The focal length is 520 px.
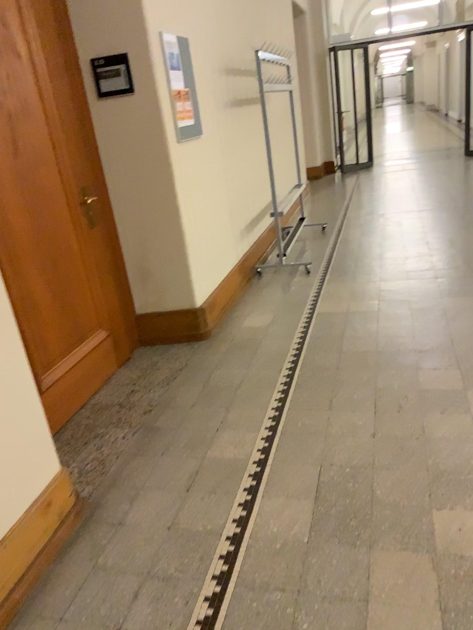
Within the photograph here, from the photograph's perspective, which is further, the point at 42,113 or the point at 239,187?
the point at 239,187

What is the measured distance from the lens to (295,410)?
252cm

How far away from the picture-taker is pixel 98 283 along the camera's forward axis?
3.05 m

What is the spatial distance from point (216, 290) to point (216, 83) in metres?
1.57

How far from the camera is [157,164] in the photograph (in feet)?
10.1

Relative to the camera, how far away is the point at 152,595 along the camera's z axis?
1630mm

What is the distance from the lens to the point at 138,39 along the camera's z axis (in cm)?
285

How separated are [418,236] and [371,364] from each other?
2558 mm

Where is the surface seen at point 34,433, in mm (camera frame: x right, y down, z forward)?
(-696, 434, 1819)

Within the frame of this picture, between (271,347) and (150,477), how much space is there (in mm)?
1260

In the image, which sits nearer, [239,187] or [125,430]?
[125,430]

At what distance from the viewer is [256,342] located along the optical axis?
331cm

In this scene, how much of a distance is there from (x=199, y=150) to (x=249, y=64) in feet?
5.22

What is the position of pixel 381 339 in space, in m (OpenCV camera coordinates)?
(0.86, 0.19, 3.09)

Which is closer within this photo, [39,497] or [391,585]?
[391,585]

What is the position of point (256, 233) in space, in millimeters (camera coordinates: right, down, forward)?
(192, -687, 4844)

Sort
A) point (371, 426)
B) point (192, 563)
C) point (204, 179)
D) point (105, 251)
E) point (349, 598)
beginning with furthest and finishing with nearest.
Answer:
point (204, 179)
point (105, 251)
point (371, 426)
point (192, 563)
point (349, 598)

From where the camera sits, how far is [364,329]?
3.25 metres

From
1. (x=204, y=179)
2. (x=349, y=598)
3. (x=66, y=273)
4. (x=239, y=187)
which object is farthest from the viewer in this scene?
(x=239, y=187)

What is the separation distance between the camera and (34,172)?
98.7 inches

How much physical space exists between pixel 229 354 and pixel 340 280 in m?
1.40

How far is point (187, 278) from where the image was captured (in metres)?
3.34

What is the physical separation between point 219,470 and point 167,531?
0.36 metres
